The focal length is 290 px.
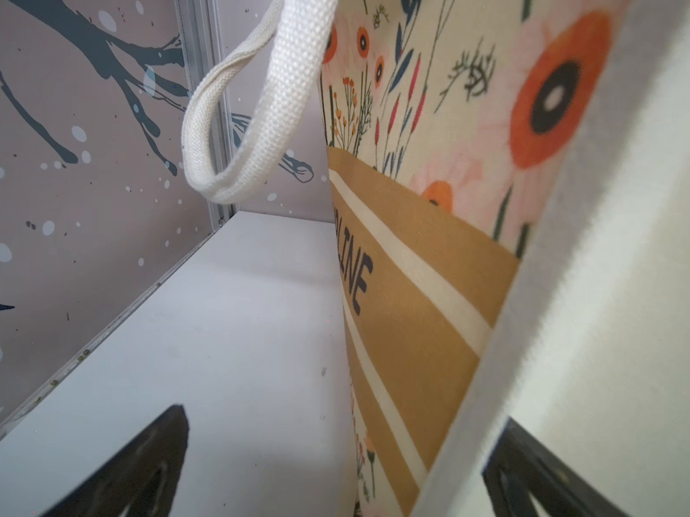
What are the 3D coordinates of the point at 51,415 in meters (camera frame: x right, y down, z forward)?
(-0.215, 0.108, 0.203)

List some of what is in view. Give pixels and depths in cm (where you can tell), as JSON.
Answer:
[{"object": "loop handle", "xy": [260, 113], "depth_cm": 9.3}, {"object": "canvas bag", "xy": [411, 313]}]

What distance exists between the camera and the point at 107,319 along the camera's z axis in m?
0.332

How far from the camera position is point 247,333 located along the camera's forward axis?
28.0cm

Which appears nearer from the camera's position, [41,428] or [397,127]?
[397,127]

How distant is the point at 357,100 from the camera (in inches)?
5.90

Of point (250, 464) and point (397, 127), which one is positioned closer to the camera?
point (397, 127)

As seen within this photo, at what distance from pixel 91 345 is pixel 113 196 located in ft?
0.515

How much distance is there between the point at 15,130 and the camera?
0.723 feet

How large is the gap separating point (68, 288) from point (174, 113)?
246mm

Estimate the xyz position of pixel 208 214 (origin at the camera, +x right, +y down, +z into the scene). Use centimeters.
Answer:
(-24.4, -7.4, 50.2)

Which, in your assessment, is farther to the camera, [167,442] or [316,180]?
[316,180]

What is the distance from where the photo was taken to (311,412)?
222mm

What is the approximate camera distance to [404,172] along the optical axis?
0.098 metres

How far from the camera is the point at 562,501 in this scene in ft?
0.214

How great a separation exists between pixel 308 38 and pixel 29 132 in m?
0.296

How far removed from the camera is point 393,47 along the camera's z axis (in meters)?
0.110

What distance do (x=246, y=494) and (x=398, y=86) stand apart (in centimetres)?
22.2
